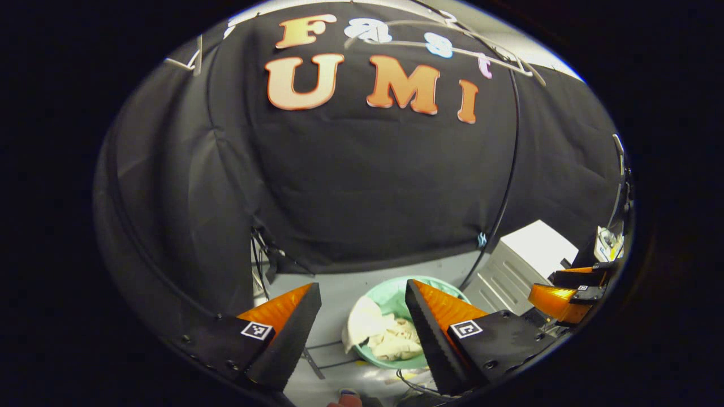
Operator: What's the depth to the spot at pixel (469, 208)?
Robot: About 100.3 cm from the camera.
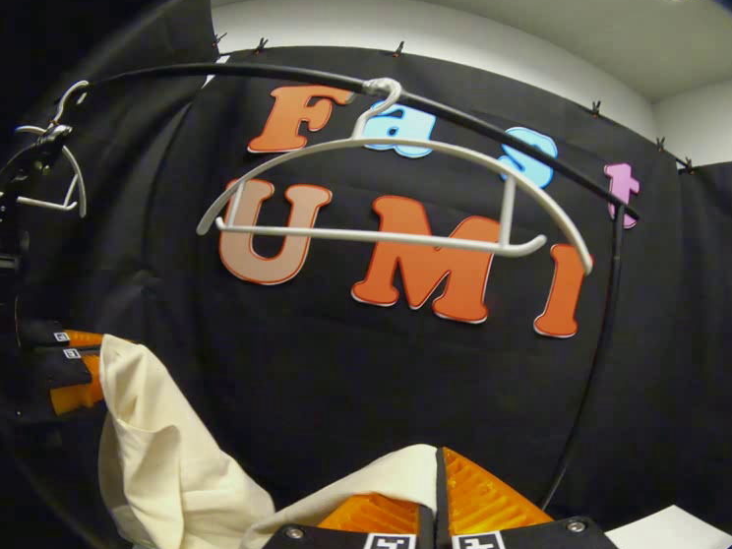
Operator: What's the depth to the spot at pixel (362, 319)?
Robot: About 85.6 cm from the camera.
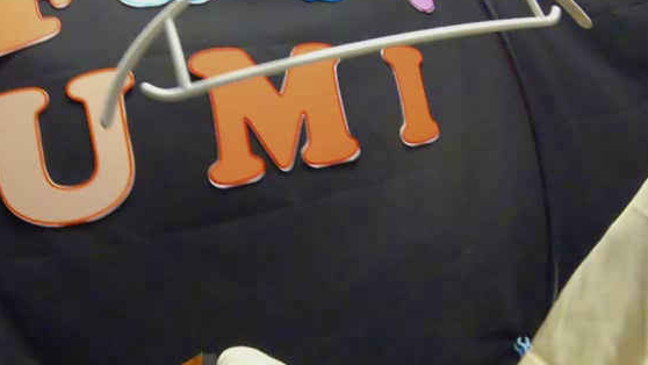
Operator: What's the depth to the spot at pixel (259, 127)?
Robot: About 71.5 cm from the camera.
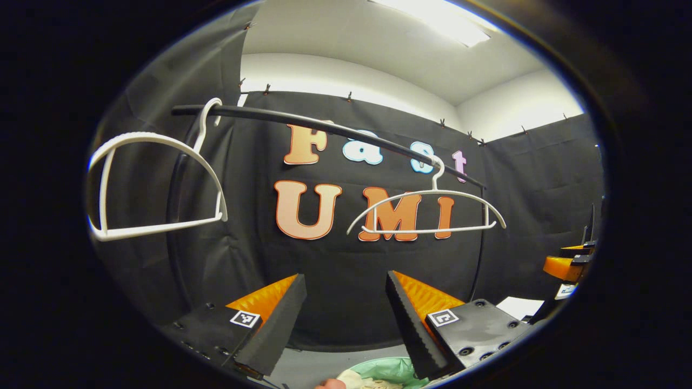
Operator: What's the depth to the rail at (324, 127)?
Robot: About 22.1 cm from the camera.
